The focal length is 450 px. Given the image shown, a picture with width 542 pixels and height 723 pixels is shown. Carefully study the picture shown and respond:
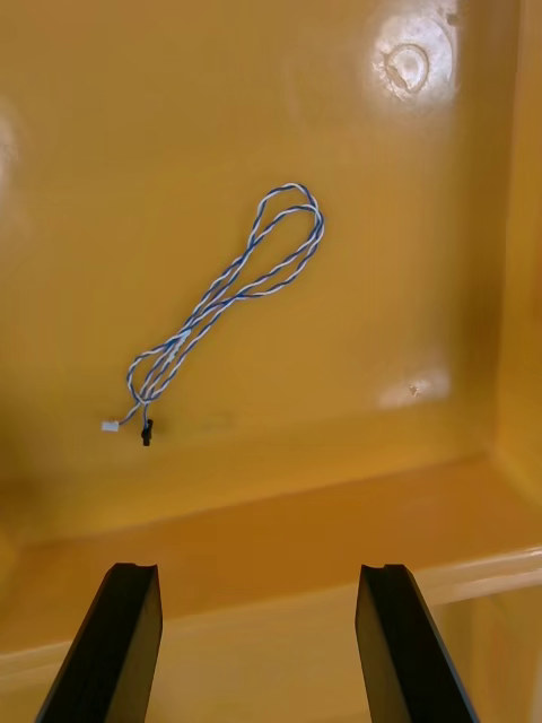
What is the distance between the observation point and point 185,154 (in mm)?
188

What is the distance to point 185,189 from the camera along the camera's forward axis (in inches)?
7.63

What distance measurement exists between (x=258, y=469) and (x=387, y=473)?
82 millimetres

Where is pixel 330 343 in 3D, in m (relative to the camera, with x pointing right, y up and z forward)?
(0.036, 0.009, 0.233)

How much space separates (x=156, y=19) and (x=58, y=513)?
257 mm

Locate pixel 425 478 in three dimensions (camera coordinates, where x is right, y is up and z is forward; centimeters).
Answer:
(10.1, -7.2, 27.3)

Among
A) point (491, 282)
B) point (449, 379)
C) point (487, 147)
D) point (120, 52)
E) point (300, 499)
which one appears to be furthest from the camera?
point (300, 499)

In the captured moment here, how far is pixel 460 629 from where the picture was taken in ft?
1.18

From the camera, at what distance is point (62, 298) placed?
21.0 centimetres

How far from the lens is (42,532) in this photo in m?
0.27

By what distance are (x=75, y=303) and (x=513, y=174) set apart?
21.3cm

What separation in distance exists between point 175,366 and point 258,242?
74 millimetres

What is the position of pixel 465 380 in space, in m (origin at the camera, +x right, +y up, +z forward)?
(0.116, -0.011, 0.252)

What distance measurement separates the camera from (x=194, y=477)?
264 mm

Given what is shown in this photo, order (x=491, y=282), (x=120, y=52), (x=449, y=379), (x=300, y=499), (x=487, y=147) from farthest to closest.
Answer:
(x=300, y=499) > (x=449, y=379) > (x=491, y=282) > (x=487, y=147) > (x=120, y=52)

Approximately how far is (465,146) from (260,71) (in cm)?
9.6

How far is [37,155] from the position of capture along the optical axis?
0.599ft

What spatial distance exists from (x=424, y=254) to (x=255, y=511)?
176 mm

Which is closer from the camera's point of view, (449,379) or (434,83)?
(434,83)

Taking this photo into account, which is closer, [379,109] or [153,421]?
[379,109]

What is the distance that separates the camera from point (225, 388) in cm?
23.9

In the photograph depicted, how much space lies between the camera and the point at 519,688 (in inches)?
12.39

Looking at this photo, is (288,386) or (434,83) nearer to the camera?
(434,83)
